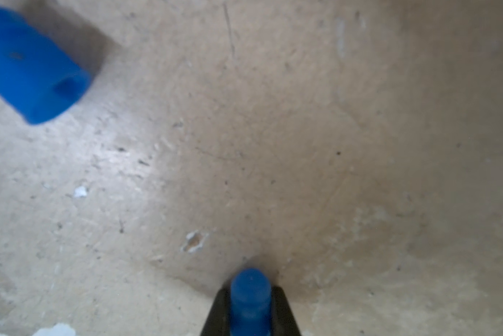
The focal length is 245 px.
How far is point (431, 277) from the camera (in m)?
0.10
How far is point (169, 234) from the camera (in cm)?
8.3
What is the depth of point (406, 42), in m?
0.07
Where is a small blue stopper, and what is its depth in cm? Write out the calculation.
Location: (250, 309)
Edges: (230, 308), (270, 308)
Apparent span = 270 - 230 = 40 px
Actual span ~ 1.3 cm
Depth = focal length * actual span / apparent span = 245 * 1.3 / 40 = 8.0 cm
